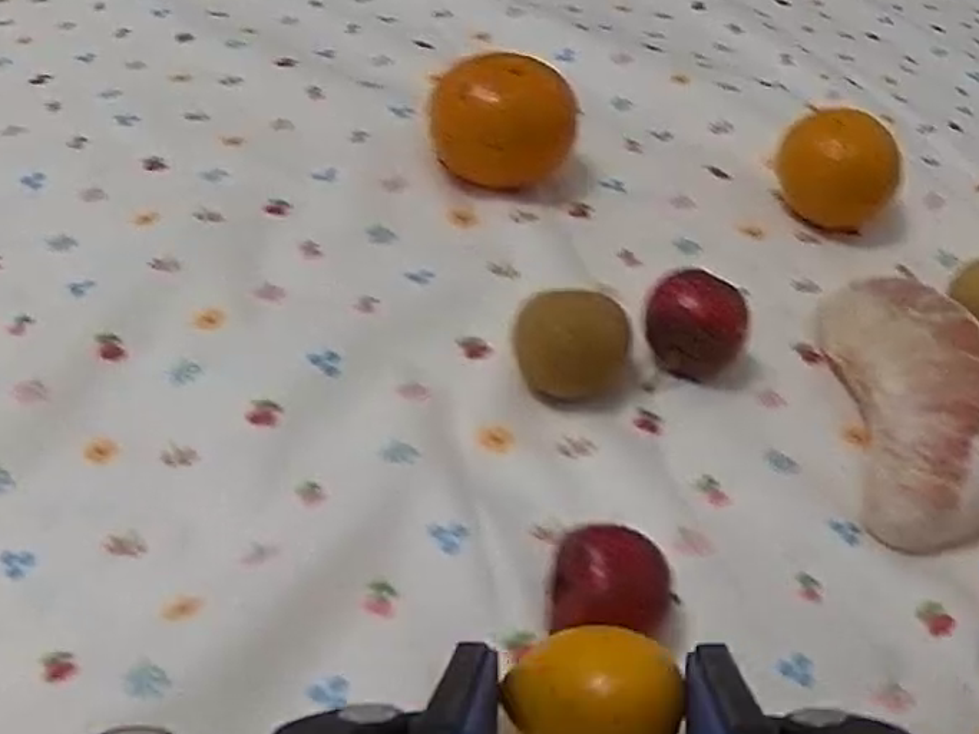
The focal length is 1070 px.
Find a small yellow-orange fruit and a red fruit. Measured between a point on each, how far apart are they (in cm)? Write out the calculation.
Small yellow-orange fruit: at (594, 697), depth ≈ 14.6 cm
Red fruit: at (608, 579), depth ≈ 18.8 cm
Gap across the image ≈ 1.1 cm
Depth gap = 18.8 - 14.6 = 4.2 cm
Total distance = sqrt(gap across the image^2 + depth gap^2) = sqrt(1.1^2 + 4.2^2) = 4.3 cm
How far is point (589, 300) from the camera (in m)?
0.244
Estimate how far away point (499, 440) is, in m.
0.235
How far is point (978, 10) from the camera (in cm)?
54.7
